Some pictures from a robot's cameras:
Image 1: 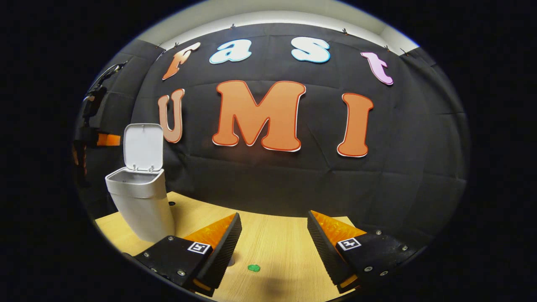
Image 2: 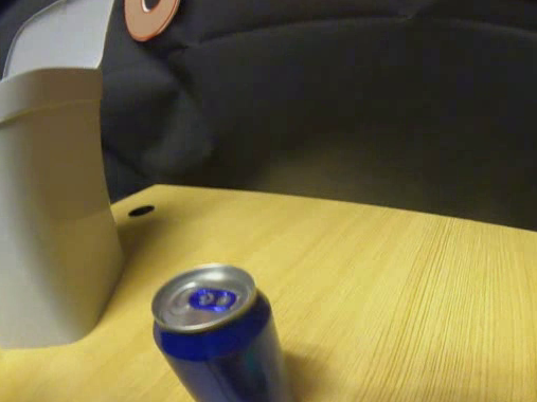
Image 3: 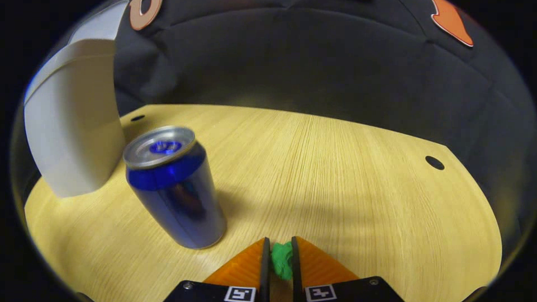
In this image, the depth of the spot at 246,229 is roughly 6.3 inches.
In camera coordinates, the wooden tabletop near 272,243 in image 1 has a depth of 16.0 inches.
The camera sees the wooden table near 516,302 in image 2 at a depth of 9.3 inches.
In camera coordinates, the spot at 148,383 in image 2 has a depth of 8.6 inches.
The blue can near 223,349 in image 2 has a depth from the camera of 5.0 inches.
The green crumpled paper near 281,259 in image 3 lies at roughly 4.3 inches from the camera.
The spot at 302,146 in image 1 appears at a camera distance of 19.4 inches.
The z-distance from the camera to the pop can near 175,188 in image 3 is 3.7 inches.
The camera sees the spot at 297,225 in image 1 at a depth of 21.3 inches.
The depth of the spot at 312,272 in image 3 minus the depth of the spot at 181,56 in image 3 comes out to -12.7 inches.
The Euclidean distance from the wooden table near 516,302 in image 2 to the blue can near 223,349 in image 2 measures 10.7 inches.
